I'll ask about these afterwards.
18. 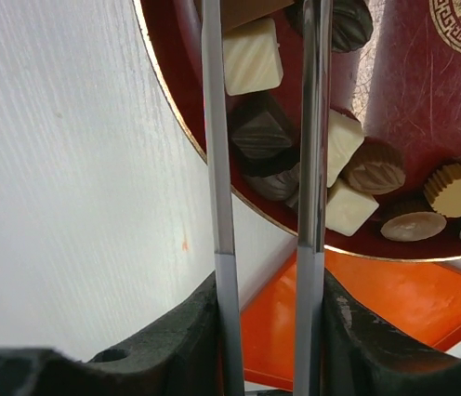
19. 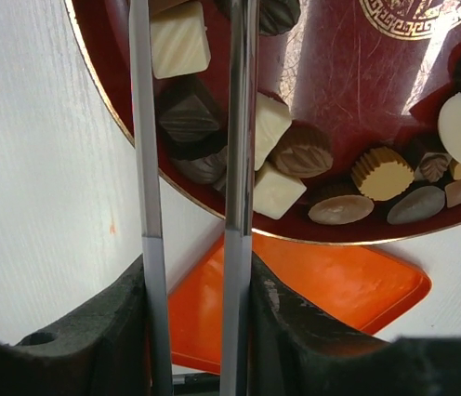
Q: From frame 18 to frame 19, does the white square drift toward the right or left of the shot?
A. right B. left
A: B
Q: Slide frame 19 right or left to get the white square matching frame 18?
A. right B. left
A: A
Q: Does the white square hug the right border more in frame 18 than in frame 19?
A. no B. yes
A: B
